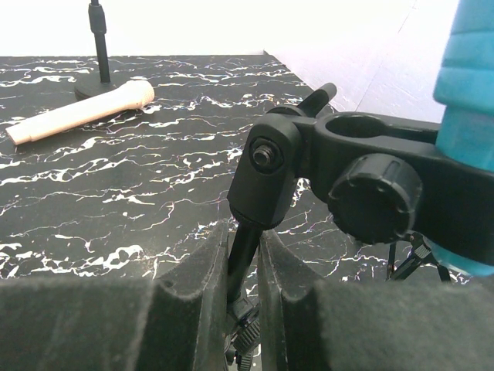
How far to the side of the end effector does the pink-beige microphone at column 78, row 112 lie? Answer in a sentence.
Compared with the fingertips, the pink-beige microphone at column 78, row 112 sits off to the side by 26.5 centimeters left.
Along the approach direction, how far must the gripper still advance to reach the pink-beige microphone at column 78, row 112? Answer in a sentence.
The pink-beige microphone at column 78, row 112 lies ahead of the gripper tips, along the gripper axis, by 31.5 centimeters.
